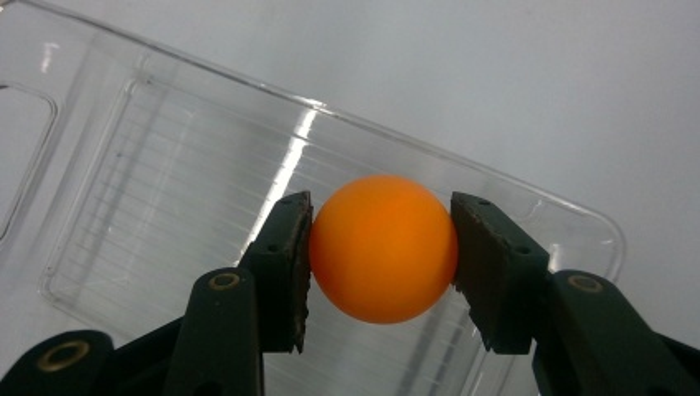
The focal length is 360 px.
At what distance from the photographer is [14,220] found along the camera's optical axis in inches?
9.20

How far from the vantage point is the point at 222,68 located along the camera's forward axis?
218mm

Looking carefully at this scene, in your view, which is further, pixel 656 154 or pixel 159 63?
pixel 159 63

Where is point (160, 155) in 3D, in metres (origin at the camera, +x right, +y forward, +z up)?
(-0.117, 0.220, 0.026)

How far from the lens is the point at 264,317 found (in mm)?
66

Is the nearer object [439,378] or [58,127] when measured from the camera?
[439,378]

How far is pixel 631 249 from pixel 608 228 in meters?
0.015

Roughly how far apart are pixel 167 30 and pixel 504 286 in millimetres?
248

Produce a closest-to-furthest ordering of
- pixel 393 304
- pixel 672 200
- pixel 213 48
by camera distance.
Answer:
pixel 393 304 < pixel 672 200 < pixel 213 48

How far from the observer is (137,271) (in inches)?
8.56

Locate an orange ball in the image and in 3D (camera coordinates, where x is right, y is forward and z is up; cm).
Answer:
(383, 248), at (0.7, 7.4, -1.0)

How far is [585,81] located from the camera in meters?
0.187

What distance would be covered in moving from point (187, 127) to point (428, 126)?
0.144 m

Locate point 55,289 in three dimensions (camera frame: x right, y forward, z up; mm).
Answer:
(-187, 226, -58)

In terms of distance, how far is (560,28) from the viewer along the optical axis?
190mm

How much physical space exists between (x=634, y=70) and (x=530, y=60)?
5.1 centimetres

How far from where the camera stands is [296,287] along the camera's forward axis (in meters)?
0.069

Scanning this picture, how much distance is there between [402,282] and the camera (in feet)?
0.245
